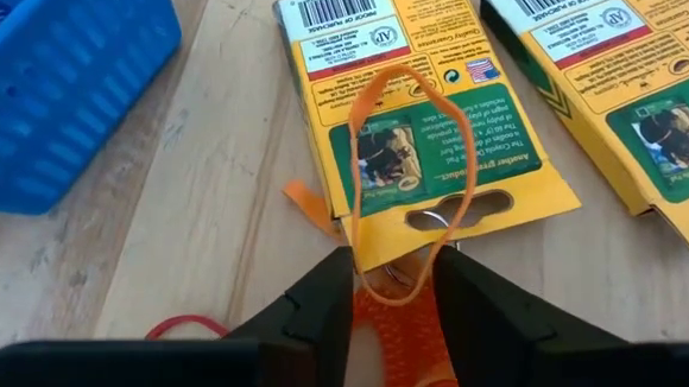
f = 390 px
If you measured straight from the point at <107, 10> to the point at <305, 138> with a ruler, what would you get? 7.2cm
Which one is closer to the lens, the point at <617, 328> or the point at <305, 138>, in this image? the point at <617, 328>
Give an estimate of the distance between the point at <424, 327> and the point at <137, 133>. 12.6cm
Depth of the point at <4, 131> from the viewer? 10.8cm
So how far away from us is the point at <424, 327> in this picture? 11.1cm
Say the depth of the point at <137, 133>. 14.9cm
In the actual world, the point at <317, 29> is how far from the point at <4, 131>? 10.2cm
